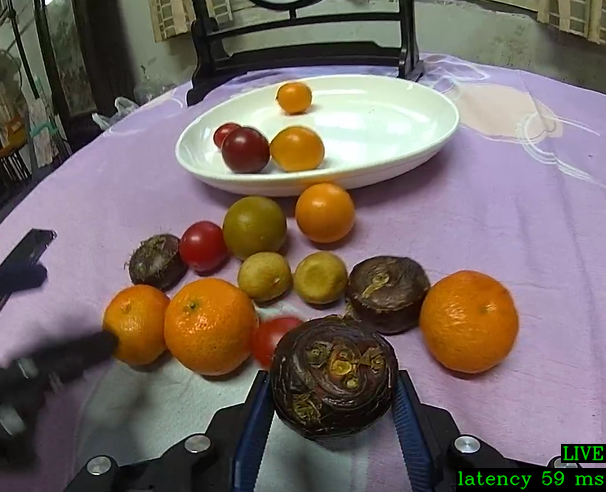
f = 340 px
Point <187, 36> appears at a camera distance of 118.1 centimeters.
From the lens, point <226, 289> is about 14.9 centimeters away.
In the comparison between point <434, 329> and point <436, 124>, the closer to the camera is point <434, 329>.
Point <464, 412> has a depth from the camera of 11.8 centimeters.
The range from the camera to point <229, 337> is 13.8 centimeters.
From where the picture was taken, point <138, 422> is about 13.9 centimeters away.
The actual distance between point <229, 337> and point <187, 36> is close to 147.0 centimeters.
